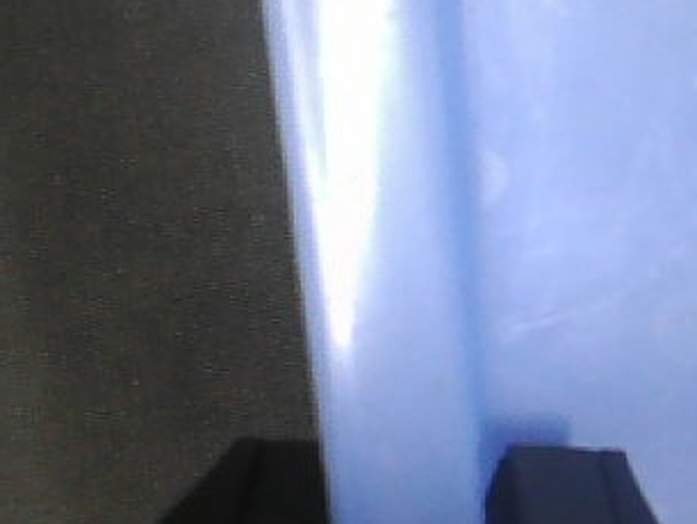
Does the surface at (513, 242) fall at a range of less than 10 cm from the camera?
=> no
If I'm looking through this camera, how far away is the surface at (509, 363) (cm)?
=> roughly 14 cm
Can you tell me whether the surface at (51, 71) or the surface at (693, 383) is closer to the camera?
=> the surface at (693, 383)
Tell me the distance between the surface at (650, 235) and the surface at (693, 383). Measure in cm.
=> roughly 2 cm
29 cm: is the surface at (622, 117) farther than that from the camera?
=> no
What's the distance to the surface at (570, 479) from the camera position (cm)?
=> roughly 10 cm
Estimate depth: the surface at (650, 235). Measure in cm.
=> roughly 13 cm
